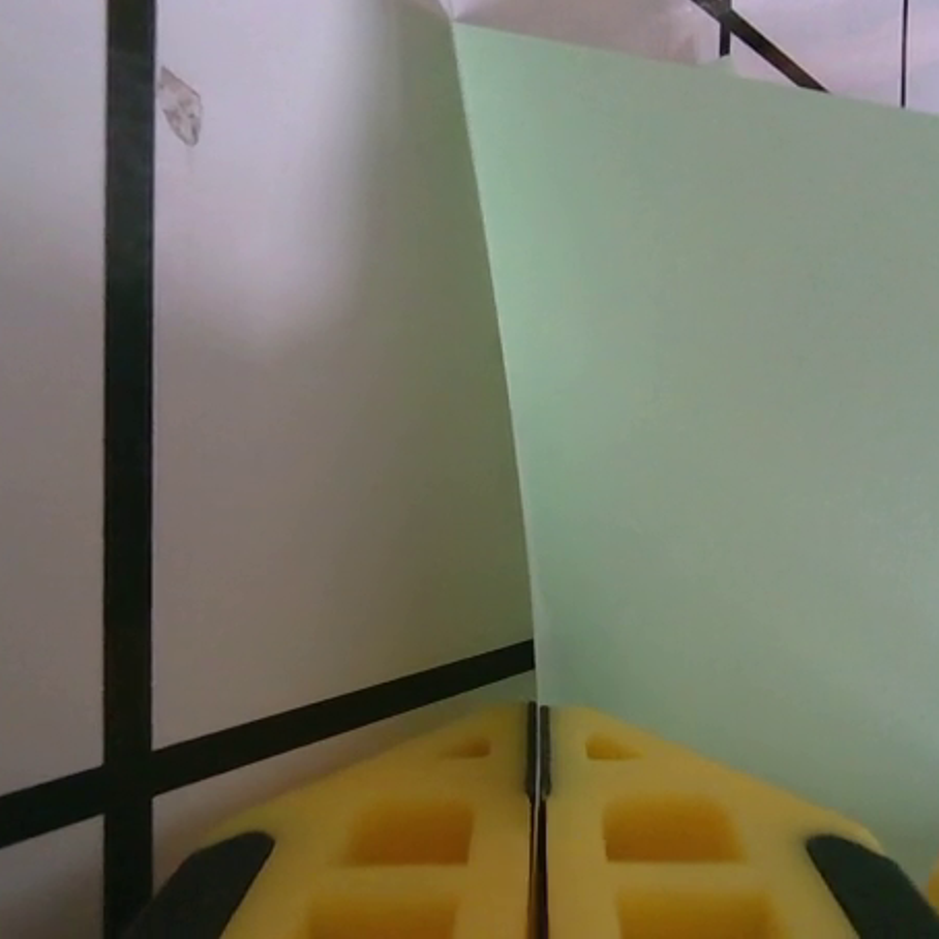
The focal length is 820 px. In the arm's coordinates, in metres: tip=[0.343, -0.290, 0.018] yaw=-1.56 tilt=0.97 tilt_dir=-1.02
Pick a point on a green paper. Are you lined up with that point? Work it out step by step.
Green paper: pixel (851, 360)
Where the gripper would land if it went straight down: (481, 727)
Error right in the image ~ 0.015 m
Error up in the image ~ 0.044 m
Image right, in the arm's axes = (cos(yaw), sin(yaw)) = (cos(-1.56), sin(-1.56)) = (0.011, -1.000)
Image up, in the arm's axes = (-sin(yaw), cos(yaw)) = (1.000, 0.011)
Move = error right * image right + error up * image up = 0.015 * (0.011, -1.000) + 0.044 * (1.000, 0.011) = (0.044, -0.015) m
Target = tip + move = (0.343, -0.290) + (0.044, -0.015) = (0.387, -0.305) m
Distance to move = sqrt(0.044**2 + (-0.015)**2) = 0.046 m
Lined up (within 0.02 m)? 0.046 >= 0.02, so no
